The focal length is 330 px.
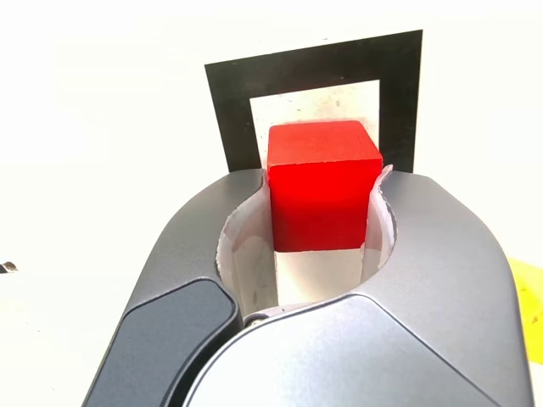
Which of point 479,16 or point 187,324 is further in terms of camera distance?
point 479,16

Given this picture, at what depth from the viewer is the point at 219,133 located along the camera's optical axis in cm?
17.0

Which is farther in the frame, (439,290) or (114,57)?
(114,57)

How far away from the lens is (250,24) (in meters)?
0.144

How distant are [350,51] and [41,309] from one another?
27.2 centimetres

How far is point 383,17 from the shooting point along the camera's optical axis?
0.461 feet

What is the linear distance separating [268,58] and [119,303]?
0.646 ft

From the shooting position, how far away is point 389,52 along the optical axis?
0.147m

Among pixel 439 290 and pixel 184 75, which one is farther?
pixel 184 75

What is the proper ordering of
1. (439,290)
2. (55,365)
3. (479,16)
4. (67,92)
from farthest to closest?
(55,365) > (67,92) > (479,16) > (439,290)

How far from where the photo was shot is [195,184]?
185 millimetres

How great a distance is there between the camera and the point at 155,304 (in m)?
0.069

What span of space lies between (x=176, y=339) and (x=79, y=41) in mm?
150

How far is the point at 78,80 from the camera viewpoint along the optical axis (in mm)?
159

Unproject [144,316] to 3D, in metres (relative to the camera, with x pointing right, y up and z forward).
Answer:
(-0.025, -0.023, 0.067)

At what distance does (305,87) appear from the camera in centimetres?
15.7

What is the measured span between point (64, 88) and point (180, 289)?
0.467ft

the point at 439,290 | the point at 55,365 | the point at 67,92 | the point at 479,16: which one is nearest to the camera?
the point at 439,290

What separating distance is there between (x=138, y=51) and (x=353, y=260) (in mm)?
165

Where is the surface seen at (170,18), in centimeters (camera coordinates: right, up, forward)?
(-4.3, 8.1, 14.4)

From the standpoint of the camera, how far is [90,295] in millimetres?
235

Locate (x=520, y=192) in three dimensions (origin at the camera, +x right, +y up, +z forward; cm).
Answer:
(13.7, 0.6, 17.9)

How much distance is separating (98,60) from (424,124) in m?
0.159
